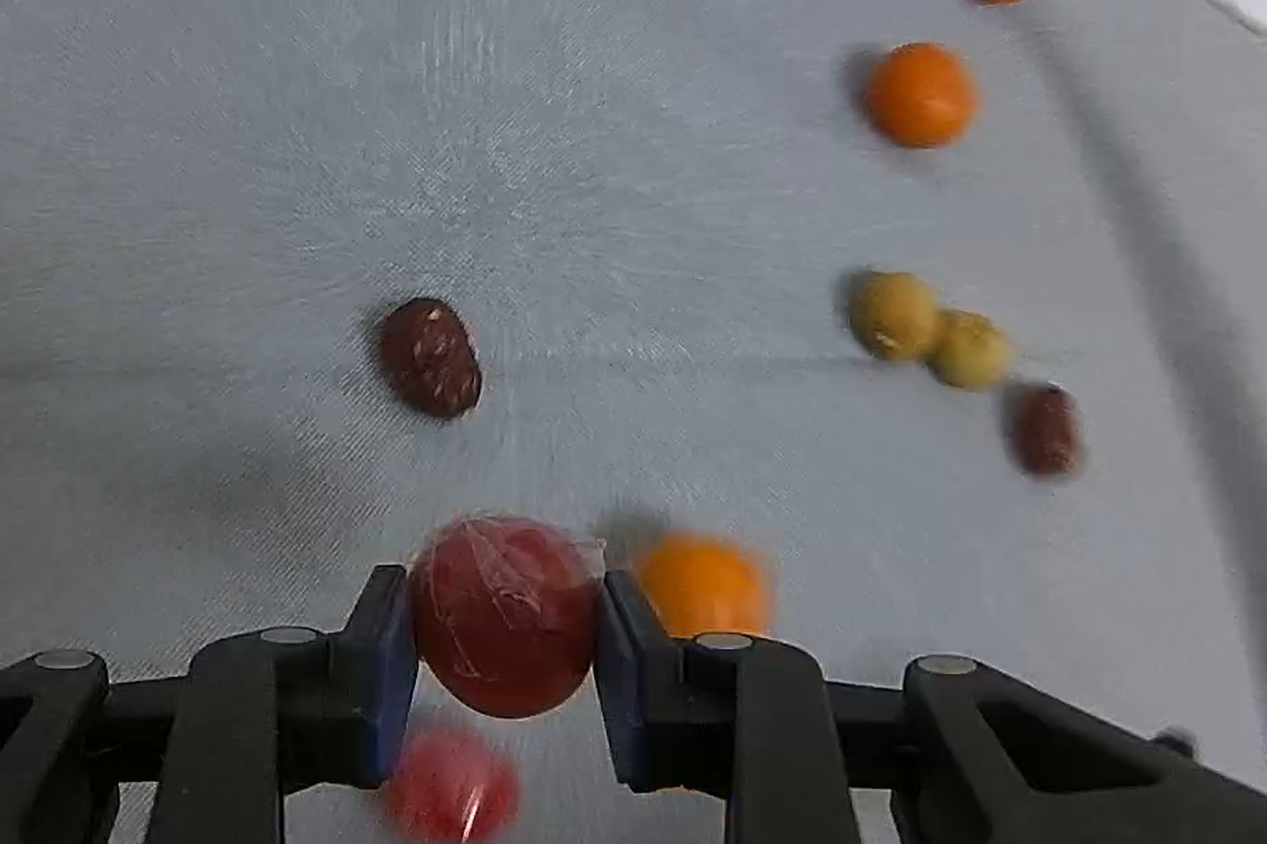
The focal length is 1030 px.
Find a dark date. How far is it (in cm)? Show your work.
Position in the image: (431, 359)
Endpoints: (403, 301), (451, 421)
Apparent size = sqrt((451 - 403)^2 + (421 - 301)^2) = 129 px
Physical size ≈ 3.2 cm
Distance from the camera = focal length * physical size / apparent size = 1030 * 3.2 / 129 = 25.6 cm
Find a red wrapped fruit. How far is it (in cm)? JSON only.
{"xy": [507, 660], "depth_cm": 12.9}
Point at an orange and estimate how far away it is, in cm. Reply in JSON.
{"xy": [703, 584], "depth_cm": 24.1}
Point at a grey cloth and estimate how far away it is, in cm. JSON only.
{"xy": [127, 115], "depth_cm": 26.3}
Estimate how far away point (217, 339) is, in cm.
25.4
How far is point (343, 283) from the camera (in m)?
0.27
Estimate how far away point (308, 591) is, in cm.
24.1
